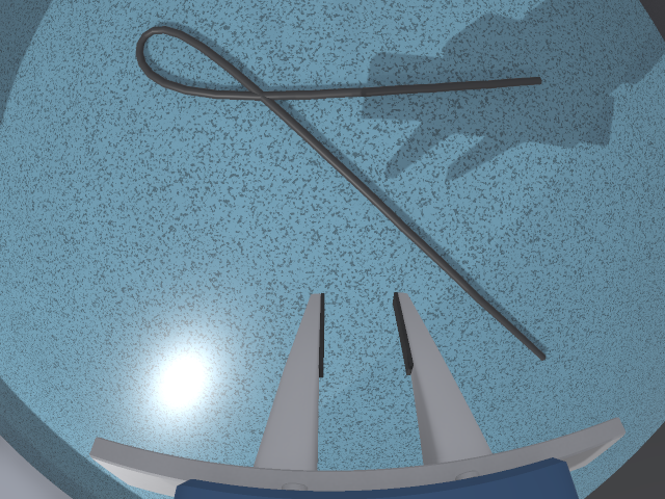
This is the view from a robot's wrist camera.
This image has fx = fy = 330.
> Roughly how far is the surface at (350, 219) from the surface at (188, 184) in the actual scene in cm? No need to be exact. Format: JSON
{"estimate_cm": 8}
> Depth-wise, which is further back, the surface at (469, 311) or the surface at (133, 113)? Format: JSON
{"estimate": "surface at (469, 311)"}
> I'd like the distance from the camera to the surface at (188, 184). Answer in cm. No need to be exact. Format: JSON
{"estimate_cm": 15}
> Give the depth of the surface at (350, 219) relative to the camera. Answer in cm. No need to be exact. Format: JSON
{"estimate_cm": 16}
